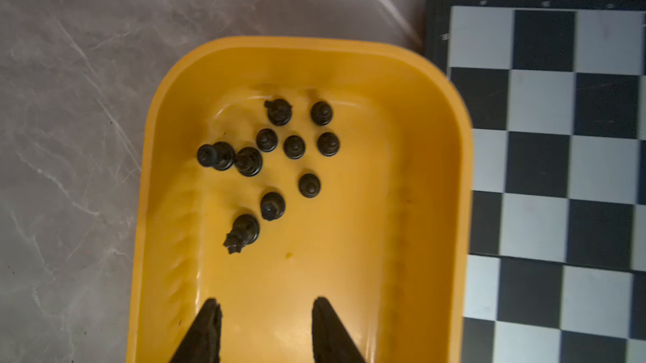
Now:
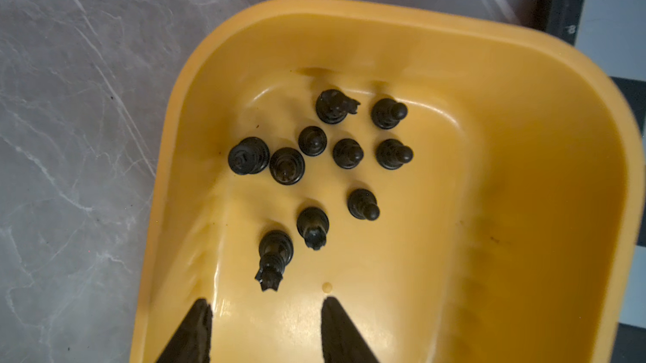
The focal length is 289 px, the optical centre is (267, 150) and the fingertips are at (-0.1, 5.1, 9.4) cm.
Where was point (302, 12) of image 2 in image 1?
[236, 47]
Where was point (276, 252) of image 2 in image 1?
[241, 227]
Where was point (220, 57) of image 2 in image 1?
[180, 83]
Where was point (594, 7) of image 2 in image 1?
[459, 19]
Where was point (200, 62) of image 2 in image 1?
[165, 89]
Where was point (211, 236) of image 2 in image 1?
[193, 224]
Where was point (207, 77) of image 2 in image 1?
[174, 100]
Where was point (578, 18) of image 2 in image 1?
[449, 28]
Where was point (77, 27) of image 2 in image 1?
[81, 71]
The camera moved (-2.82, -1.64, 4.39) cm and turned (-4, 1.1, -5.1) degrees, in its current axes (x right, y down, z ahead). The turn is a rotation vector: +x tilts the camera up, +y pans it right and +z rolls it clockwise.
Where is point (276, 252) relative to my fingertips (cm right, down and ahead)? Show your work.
Same point in image 1: (241, 227)
Lens distortion: small
With the camera's turn undone = (241, 227) rotated by (4, -1.1, 5.1) degrees = (230, 203)
Disparity in y = 203 − 252 = -49 px
Pixels from centre = 203 − 150 = 53 px
Depth = (focal length × move down − pixels from centre × move ahead) ÷ disparity = (289 × (-1.64) − 53 × 4.39) ÷ (-49) = (-473.96 − 232.67) ÷ (-49) = -706.63 ÷ (-49) = 14.4 cm
Right of the camera ≈ 0.4 cm
Down from the camera ≈ 4.8 cm
Offset = (right, down, depth) − fingertips = (0.4, 4.8, 14.4) − (-0.1, 5.1, 9.4) = (0.5, -0.3, 5.0) cm
Between the fingers? no
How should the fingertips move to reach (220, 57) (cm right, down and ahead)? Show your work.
Same point in image 1: (180, 83)
Lens distortion: small
With the camera's turn undone = (180, 83) rotated by (4, -1.1, 5.1) degrees = (180, 53)
Disparity in x = 180 − 220 = -40 px
Pixels from centre = 180 − 267 = -87 px
Depth = (focal length × move right − pixels from centre × move ahead) ÷ disparity = (289 × (-2.82) − (-87) × 4.39) ÷ (-40) = (-814.98 − (-381.93)) ÷ (-40) = -433.05 ÷ (-40) = 10.8 cm
Right of the camera ≈ -1.8 cm
Down from the camera ≈ -3.2 cm
Offset = (right, down, depth) − fingertips = (-1.8, -3.2, 10.8) − (-0.1, 5.1, 9.4) = (-1.7, -8.3, 1.4) cm
Between the fingers? no
